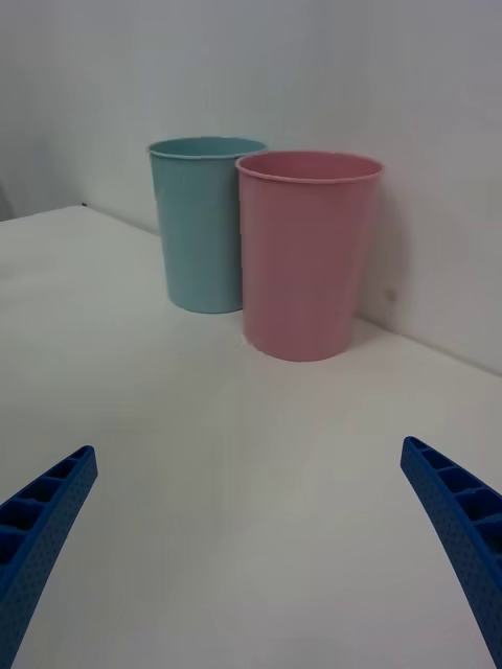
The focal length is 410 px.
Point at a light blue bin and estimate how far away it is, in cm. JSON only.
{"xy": [196, 191], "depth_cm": 51.3}
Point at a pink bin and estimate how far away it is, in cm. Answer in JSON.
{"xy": [305, 235], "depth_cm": 43.0}
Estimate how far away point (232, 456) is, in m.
0.393
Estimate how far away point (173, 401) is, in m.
0.456
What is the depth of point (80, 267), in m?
0.761
